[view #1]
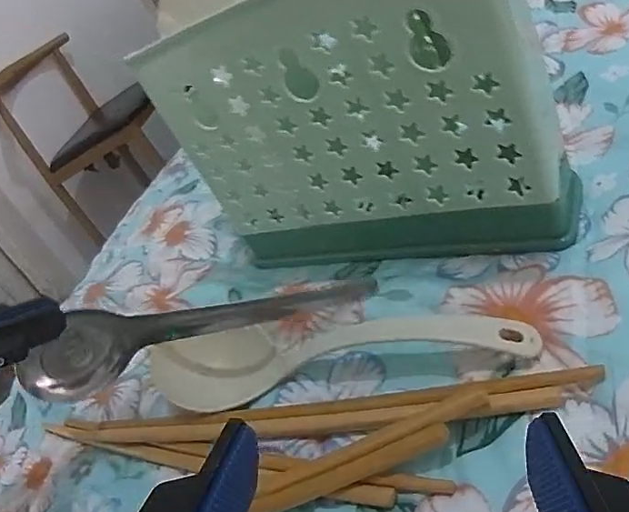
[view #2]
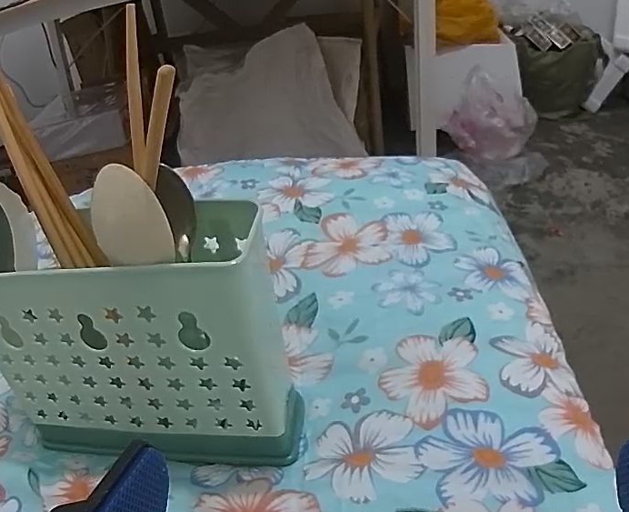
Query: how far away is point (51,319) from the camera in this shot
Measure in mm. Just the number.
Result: 264
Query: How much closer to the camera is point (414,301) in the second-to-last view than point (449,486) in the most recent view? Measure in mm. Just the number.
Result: 42
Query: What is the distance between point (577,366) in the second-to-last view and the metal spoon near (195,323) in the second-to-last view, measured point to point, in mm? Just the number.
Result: 156
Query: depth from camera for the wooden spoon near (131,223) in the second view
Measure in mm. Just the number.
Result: 234
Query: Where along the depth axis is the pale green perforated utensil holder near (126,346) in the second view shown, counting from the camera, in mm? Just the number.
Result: 267
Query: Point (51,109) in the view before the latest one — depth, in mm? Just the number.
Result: 1525
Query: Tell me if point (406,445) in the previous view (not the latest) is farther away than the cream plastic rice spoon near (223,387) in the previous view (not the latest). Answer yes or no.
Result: no
